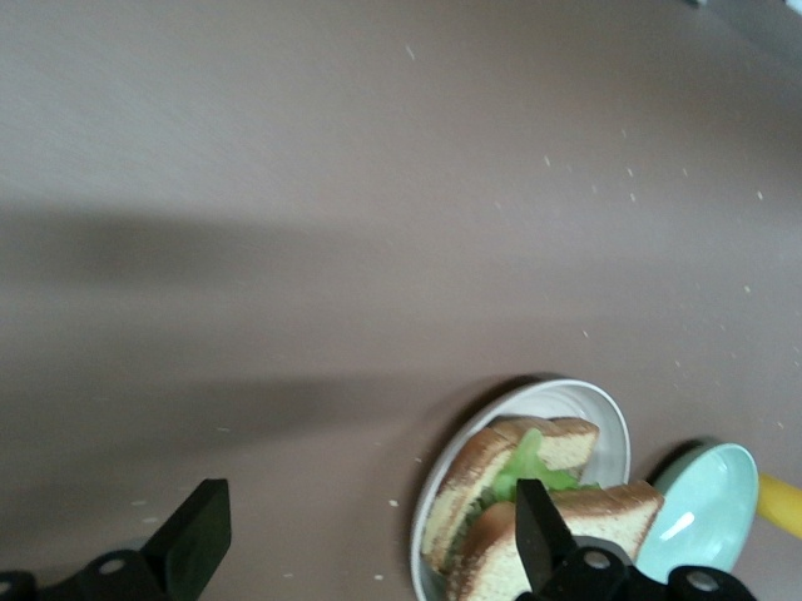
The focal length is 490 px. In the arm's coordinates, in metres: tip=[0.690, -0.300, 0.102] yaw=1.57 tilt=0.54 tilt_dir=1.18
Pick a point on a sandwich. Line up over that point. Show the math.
Sandwich: at (587, 503)
Spot straight below the gripper: (282, 370)
Offset right in the image ≈ 0.154 m
Offset up in the image ≈ -0.092 m
Image right, in the arm's axes = (cos(yaw), sin(yaw)) = (cos(1.57), sin(1.57)) = (0.001, 1.000)
Image up, in the arm's axes = (-sin(yaw), cos(yaw)) = (-1.000, 0.001)
Move = offset right × image right + offset up × image up = 0.154 × (0.001, 1.000) + (-0.092) × (-1.000, 0.001) = (0.092, 0.154) m
Goal = tip + move = (0.690, -0.300) + (0.092, 0.154) = (0.782, -0.146) m
Length of the move = √(0.092² + 0.154²) = 0.179 m
Lined up already (within 0.02 m)? 0.179 ≥ 0.02, so no
